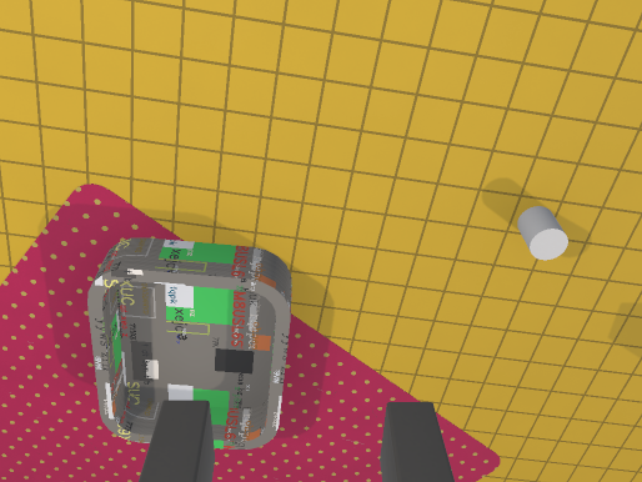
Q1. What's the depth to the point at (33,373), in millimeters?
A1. 336 millimeters or so.

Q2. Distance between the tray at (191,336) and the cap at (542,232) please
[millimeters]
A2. That's roughly 175 millimeters.

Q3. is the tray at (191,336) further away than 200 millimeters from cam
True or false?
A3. true

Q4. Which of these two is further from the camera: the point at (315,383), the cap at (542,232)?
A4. I'd go with the point at (315,383).

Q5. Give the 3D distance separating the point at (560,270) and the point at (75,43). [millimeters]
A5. The distance is about 236 millimeters.

